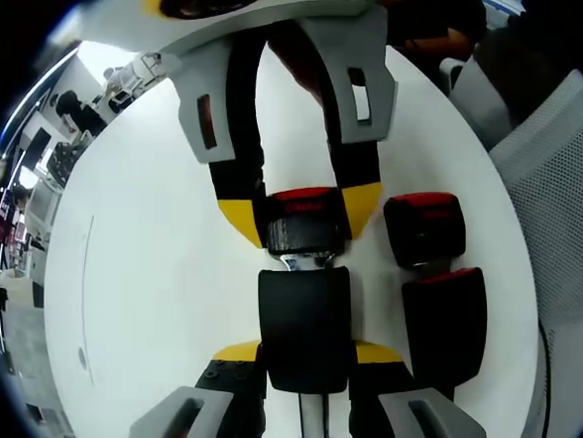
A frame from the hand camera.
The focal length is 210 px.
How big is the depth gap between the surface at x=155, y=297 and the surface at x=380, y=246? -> 2.3 centimetres.
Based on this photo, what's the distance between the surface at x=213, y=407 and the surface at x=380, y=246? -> 13.2 centimetres.
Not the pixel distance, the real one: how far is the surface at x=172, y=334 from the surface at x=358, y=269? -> 16.3 centimetres.
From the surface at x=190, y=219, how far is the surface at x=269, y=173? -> 8.3 centimetres.
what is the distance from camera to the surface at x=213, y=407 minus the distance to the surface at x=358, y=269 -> -9.0 centimetres.
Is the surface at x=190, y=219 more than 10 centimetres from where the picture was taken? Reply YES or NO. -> YES.
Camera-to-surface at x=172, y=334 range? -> 14.1 centimetres.
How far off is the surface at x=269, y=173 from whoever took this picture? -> 17.8 centimetres.
